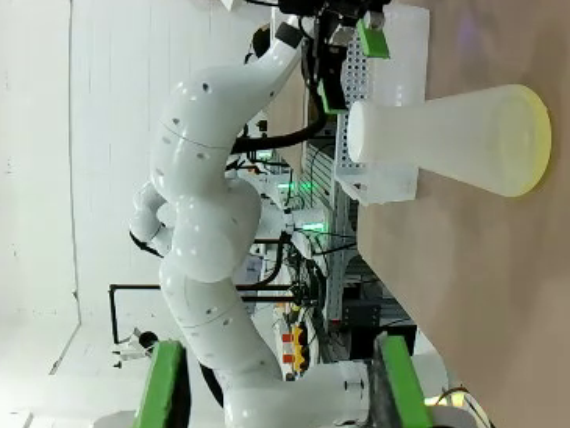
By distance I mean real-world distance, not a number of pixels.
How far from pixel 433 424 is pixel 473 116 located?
40.1 cm

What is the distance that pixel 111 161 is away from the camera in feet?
13.178

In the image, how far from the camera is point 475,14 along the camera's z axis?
1.940 feet

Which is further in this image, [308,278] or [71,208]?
[71,208]

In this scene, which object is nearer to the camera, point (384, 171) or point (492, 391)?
point (492, 391)

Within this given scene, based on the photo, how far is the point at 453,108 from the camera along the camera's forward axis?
1.568 ft

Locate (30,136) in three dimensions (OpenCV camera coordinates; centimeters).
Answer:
(-184.6, -56.4, 380.2)

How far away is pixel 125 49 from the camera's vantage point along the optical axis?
383.6 cm

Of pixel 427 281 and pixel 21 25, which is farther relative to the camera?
pixel 21 25

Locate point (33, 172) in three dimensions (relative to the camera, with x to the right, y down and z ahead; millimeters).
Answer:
(-1842, -305, 3866)

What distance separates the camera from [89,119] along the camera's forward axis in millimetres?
3897

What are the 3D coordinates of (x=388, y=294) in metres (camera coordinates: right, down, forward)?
(0.415, 0.322, 2.230)

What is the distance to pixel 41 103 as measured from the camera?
3.770m

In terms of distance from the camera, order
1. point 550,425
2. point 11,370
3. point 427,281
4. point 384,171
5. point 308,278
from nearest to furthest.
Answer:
point 550,425, point 427,281, point 384,171, point 308,278, point 11,370

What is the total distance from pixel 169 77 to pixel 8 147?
129.9 cm

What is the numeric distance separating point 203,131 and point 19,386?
3.224 meters

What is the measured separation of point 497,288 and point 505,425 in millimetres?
141

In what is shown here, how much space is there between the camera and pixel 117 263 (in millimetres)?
4169

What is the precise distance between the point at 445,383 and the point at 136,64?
3528 mm

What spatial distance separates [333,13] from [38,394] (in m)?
3.379

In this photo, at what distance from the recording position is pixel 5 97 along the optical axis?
12.110ft

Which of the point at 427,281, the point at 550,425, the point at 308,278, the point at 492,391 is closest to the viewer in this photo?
the point at 550,425

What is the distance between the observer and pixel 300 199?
2385 millimetres
